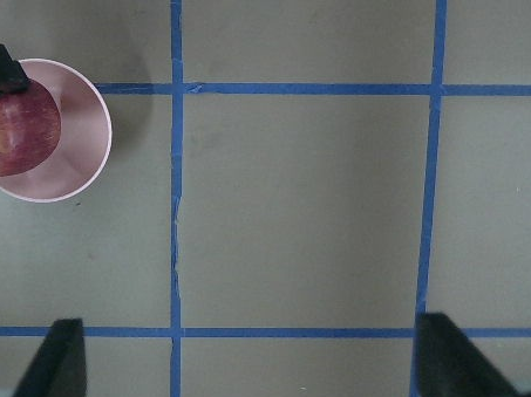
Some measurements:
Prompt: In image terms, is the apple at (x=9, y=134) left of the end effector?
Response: yes

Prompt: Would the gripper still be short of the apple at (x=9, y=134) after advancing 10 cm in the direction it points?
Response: yes

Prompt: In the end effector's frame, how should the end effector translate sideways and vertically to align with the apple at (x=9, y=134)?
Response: 15.4 cm to the left and 3.3 cm up

